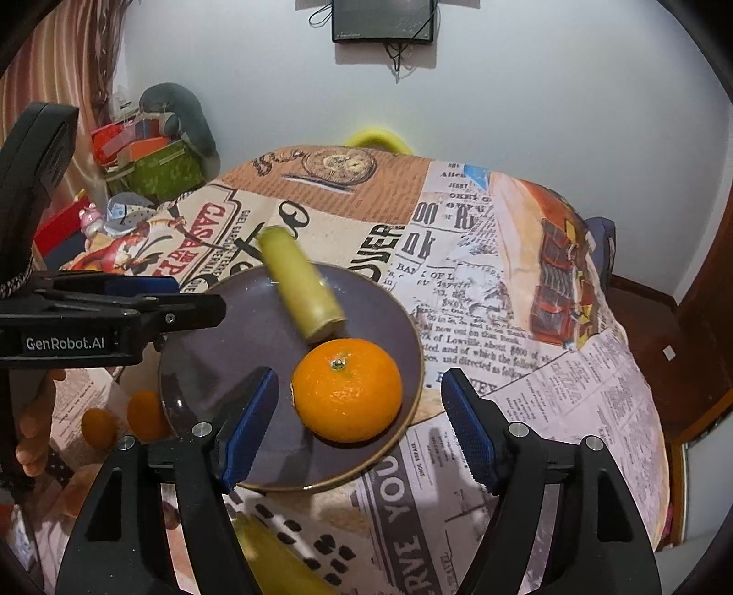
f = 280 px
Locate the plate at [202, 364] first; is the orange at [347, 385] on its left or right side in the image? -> Right.
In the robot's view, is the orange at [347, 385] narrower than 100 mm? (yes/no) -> Yes.
